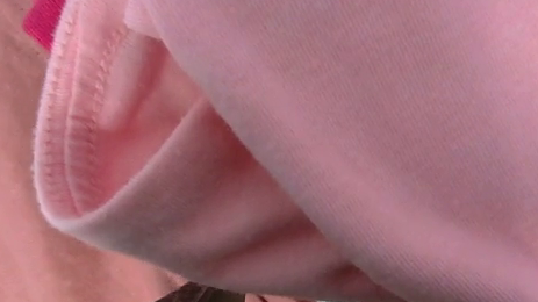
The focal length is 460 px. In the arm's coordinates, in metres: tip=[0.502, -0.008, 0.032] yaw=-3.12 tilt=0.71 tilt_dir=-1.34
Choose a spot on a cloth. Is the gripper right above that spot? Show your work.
Cloth: at (428, 112)
Going straight down, the gripper lands at: (320, 244)
Error right in the image: about 0.032 m
Error up in the image: about 0.047 m
Image right, in the arm's axes = (cos(yaw), sin(yaw)) = (cos(-3.12), sin(-3.12)) = (-1.000, -0.022)
Image up, in the arm's axes = (-sin(yaw), cos(yaw)) = (0.022, -1.000)
Move = error right * image right + error up * image up = 0.032 * (-1.000, -0.022) + 0.047 * (0.022, -1.000) = (-0.031, -0.048) m
Target = tip + move = (0.502, -0.008) + (-0.031, -0.048) = (0.471, -0.056) m
Length of the move = sqrt((-0.031)^2 + (-0.048)^2) = 0.057 m
Lined up (within 0.02 m)? 0.057 >= 0.02, so no
